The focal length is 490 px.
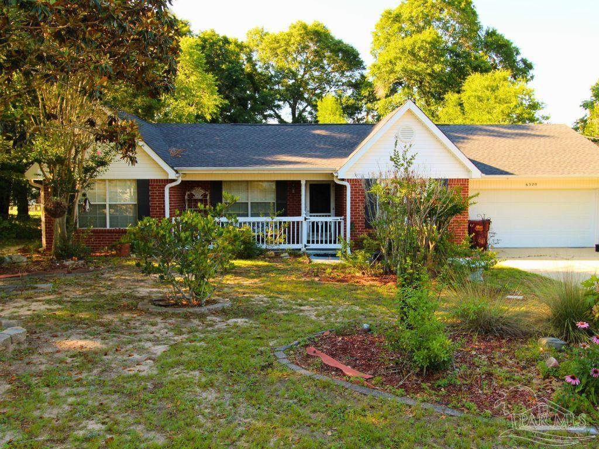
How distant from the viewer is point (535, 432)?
416 cm

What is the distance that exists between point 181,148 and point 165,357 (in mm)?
12602

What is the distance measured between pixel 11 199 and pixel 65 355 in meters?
21.5

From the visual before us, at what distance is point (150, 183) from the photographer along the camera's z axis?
15.6 metres

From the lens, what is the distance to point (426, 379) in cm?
524

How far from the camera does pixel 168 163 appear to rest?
50.3 ft

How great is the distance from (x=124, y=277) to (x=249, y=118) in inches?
979

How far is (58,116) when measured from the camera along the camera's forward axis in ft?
39.6

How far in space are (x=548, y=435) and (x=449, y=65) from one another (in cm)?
3592

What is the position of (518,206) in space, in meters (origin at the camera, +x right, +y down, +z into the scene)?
(7.72, -0.63, 17.41)

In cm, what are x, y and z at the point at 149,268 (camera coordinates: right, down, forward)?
(-240, 70, 790)

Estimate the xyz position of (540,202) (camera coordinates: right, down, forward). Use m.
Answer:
(8.51, -0.78, 17.45)

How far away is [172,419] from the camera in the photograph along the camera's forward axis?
4348mm

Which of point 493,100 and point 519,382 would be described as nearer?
point 519,382

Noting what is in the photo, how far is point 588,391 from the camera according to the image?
15.0ft

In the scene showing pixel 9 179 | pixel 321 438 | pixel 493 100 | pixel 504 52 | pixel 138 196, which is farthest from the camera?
pixel 504 52

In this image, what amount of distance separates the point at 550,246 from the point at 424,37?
22190 millimetres

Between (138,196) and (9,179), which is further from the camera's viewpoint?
(9,179)

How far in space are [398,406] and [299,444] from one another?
3.75 ft

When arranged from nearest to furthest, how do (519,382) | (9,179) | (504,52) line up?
(519,382) < (9,179) < (504,52)

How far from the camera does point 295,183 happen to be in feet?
56.8

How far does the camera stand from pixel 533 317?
21.9ft
